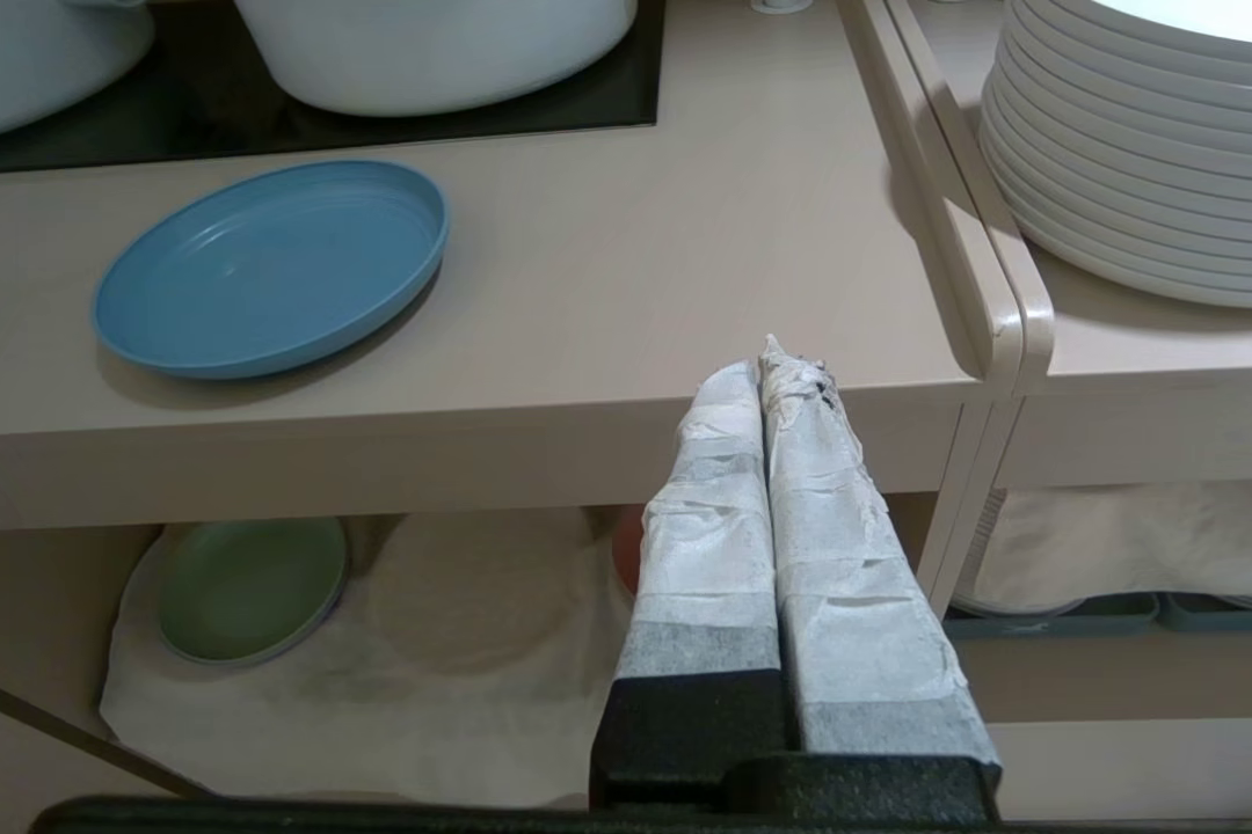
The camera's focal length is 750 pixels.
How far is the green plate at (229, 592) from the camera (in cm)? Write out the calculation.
Real size: about 20.0 cm
Edge pixels: (158, 596), (344, 588)
Size in the image = sqrt((344 - 158)^2 + (596 - 588)^2) = 186 px
Depth = focal length * real size / size in the image = 750 * 20.0 / 186 = 80.6 cm
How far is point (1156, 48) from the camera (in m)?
0.294
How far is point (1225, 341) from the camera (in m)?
0.357
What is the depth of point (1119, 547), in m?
0.634
